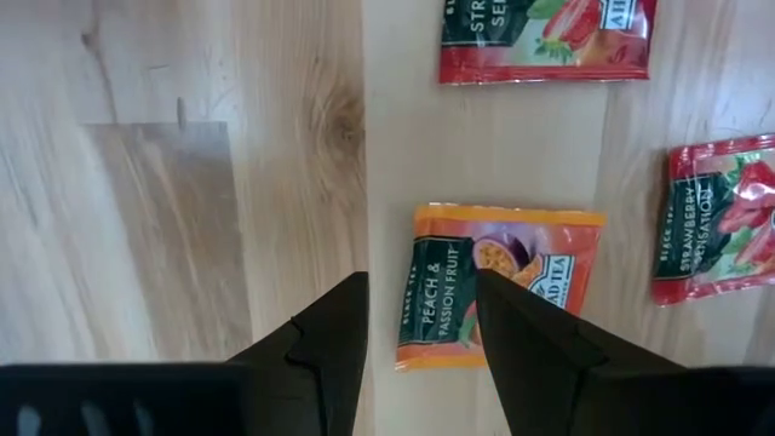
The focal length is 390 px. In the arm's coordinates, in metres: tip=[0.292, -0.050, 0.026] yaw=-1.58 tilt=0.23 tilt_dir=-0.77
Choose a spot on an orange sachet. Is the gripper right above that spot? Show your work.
Orange sachet: at (451, 281)
Where the gripper would land: (403, 257)
Offset right in the image ≈ 0.017 m
Offset up in the image ≈ -0.010 m
Image right, in the arm's axes = (cos(yaw), sin(yaw)) = (cos(-1.58), sin(-1.58)) = (-0.009, -1.000)
Image up, in the arm's axes = (-sin(yaw), cos(yaw)) = (1.000, -0.009)
Move = offset right × image right + offset up × image up = 0.017 × (-0.009, -1.000) + (-0.010) × (1.000, -0.009) = (-0.010, -0.017) m
Target = tip + move = (0.292, -0.050) + (-0.010, -0.017) = (0.282, -0.067) m
Distance to move = √((-0.010)² + (-0.017)²) = 0.01972 m
Lined up (within 0.02 m)? 0.01972 < 0.02, so yes
